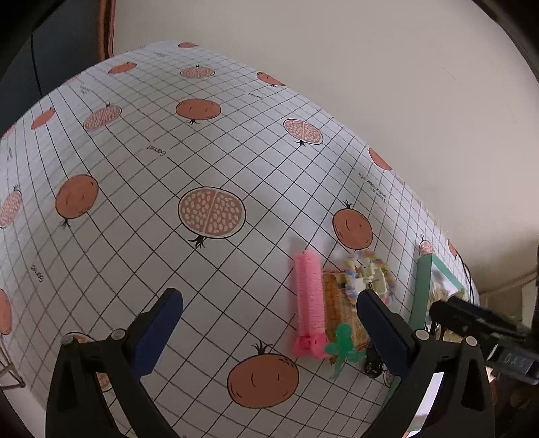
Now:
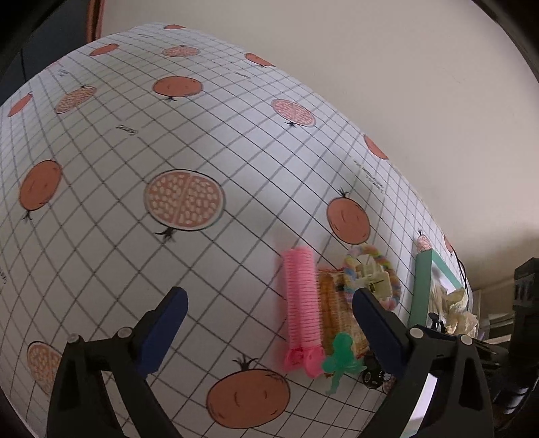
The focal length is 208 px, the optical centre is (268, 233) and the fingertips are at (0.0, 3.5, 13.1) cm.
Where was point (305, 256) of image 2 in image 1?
[312, 259]
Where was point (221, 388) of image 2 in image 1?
[240, 370]
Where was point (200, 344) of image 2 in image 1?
[225, 331]
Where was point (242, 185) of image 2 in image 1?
[259, 200]
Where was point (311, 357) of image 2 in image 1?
[316, 342]
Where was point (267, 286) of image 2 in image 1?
[281, 284]
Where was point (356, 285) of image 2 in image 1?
[356, 284]
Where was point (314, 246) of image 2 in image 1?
[321, 251]
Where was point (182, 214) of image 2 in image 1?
[210, 224]
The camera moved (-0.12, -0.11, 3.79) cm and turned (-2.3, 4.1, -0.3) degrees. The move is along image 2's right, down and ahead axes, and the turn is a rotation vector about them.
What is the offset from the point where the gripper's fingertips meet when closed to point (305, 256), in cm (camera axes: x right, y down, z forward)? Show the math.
In image 1: (312, 259)
Lens distortion: small
Corrected for the turn = (312, 259) rotated by (2.3, -4.1, 0.3) degrees = (296, 250)
Shift in x = 296 - 305 = -9 px, too small to triangulate
Depth by eye ≈ 16.5 cm
Right of the camera = (x - centre x) × depth / focal length = (305 - 268) × 16.5 / 208 = 2.9 cm
Down from the camera = (y - centre y) × depth / focal length = (256 - 233) × 16.5 / 208 = 1.8 cm
From the fingertips = (right, down, depth) - fingertips = (2.9, 1.8, 16.5) - (0.0, 3.5, 13.1) = (2.9, -1.7, 3.4) cm
If I closed now, would that point be between the fingertips? no
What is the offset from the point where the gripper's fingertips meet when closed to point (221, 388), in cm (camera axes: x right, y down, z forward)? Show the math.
In image 1: (240, 370)
Lens distortion: too large to triangulate
Depth by eye ≈ 12.5 cm
Right of the camera ≈ -3.7 cm
Down from the camera ≈ 12.1 cm
From the fingertips = (right, down, depth) - fingertips = (-3.7, 12.1, 12.5) - (0.0, 3.5, 13.1) = (-3.7, 8.6, -0.6) cm
If I closed now, would that point be between the fingertips? no
